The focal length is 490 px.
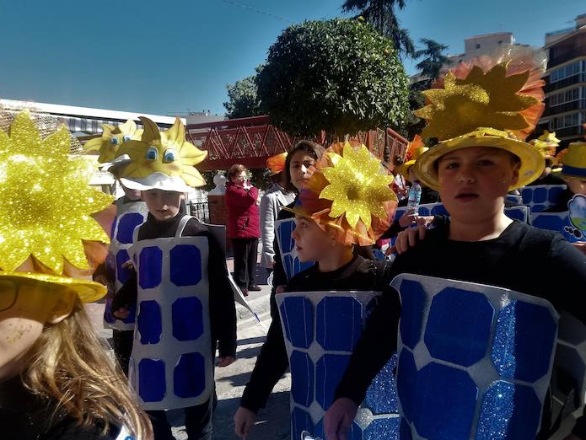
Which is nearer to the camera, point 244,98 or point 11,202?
point 11,202

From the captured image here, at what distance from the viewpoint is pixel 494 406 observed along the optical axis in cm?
127

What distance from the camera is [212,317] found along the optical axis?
9.43 ft

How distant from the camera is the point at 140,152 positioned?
2896 millimetres

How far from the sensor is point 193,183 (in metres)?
2.89

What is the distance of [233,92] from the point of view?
110ft

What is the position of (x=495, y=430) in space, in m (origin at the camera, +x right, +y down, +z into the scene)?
(0.54, 0.56, 1.27)

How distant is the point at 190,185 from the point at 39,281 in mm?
1858

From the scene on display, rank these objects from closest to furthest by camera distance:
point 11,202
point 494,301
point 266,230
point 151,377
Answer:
point 11,202
point 494,301
point 151,377
point 266,230

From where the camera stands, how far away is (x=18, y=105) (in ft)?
3.89

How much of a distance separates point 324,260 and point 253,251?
5.76m

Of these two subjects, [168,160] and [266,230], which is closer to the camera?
[168,160]

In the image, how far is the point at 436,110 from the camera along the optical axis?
5.24ft

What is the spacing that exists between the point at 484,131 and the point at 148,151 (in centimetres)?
198

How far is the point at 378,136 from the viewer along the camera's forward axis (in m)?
8.85

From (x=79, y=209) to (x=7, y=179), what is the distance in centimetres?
16

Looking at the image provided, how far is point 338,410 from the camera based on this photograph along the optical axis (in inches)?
61.3

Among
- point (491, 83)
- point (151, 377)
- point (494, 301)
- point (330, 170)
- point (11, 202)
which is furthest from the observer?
point (151, 377)

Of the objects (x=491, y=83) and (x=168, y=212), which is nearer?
(x=491, y=83)

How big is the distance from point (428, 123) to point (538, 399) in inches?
34.9

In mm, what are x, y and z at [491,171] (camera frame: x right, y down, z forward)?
(612, -148, 1512)

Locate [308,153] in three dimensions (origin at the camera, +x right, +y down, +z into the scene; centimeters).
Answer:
(11, -45, 341)

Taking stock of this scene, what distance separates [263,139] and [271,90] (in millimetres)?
6877
